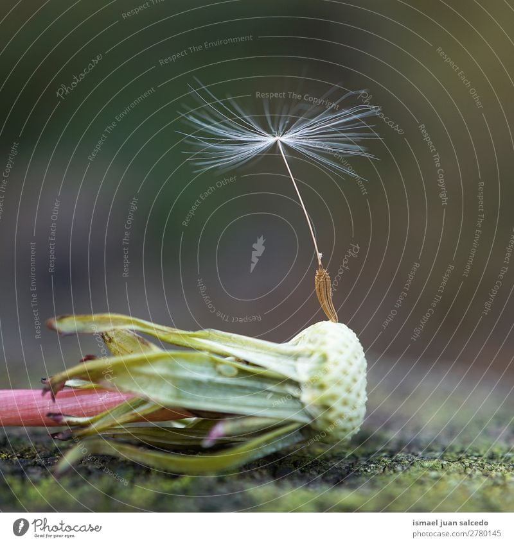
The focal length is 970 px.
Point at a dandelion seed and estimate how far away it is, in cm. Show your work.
Pixel: (281, 131)
Edge pixels: (192, 89), (352, 174)
Span in pixels = √((352 − 192)² + (174 − 89)²) = 181 px
Physical span ≈ 1.2 cm
Distance = focal length × physical span ÷ span in pixels = 970 × 1.2 ÷ 181 = 6.4 cm
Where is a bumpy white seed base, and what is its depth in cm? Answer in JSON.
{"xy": [333, 379], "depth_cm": 4.7}
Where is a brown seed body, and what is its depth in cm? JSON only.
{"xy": [325, 293], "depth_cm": 5.3}
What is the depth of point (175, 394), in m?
0.046
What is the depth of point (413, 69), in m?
0.076
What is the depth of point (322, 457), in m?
0.049
